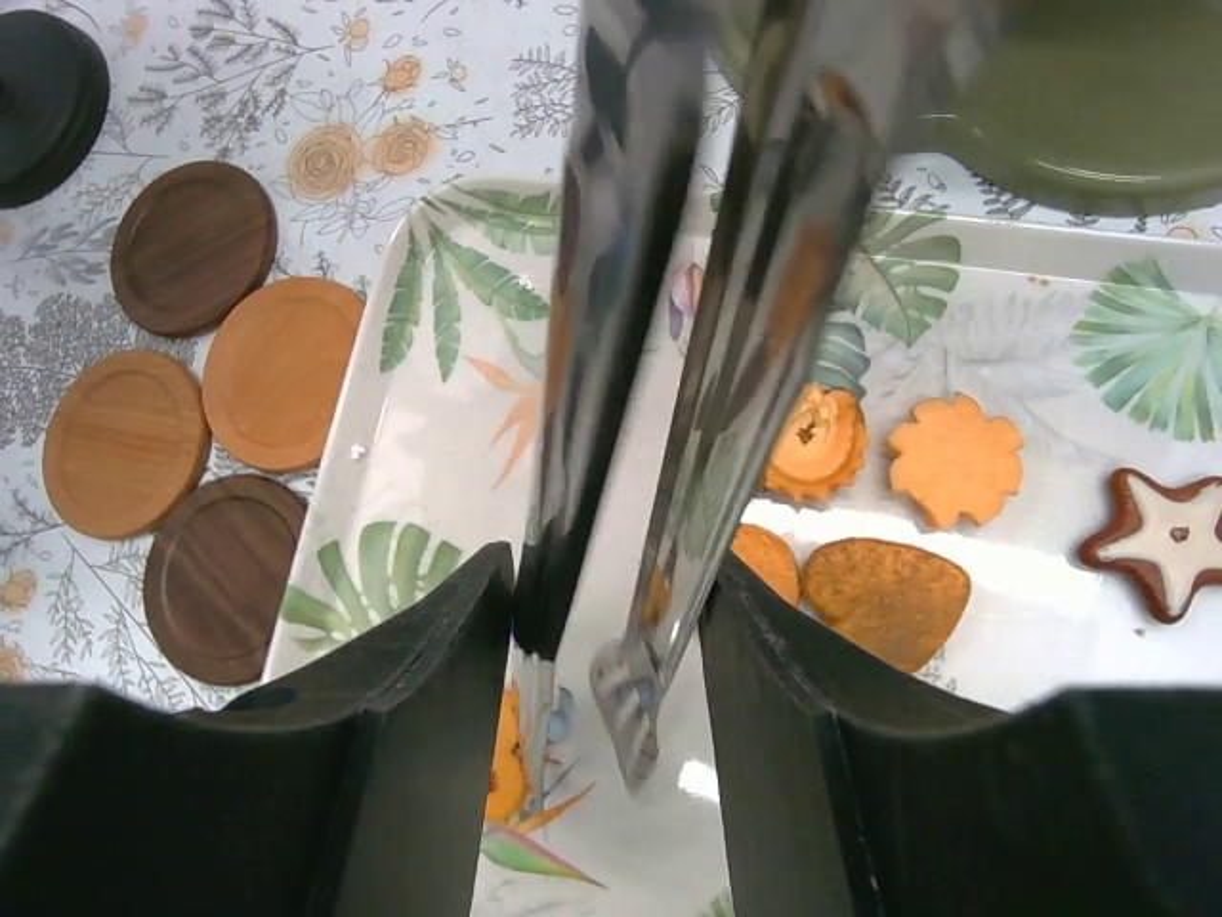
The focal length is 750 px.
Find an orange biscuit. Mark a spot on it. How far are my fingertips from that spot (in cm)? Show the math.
Where the fingertips would meet: at (604, 563), depth ~ 14.9 cm
Orange biscuit: at (957, 463), depth ~ 24.7 cm
Forward = object depth - fingertip depth = 24.7 - 14.9 = 9.8 cm
Right of the fingertips ~ 11.6 cm
Down from the fingertips ~ -2.0 cm
Total distance = sqrt(forward**2 + right**2 + down**2) = sqrt(9.8**2 + 11.6**2 + (-2.0)**2) = 15.3 cm
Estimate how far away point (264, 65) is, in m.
0.374
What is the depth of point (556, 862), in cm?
26.7
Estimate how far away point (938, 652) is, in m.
0.250
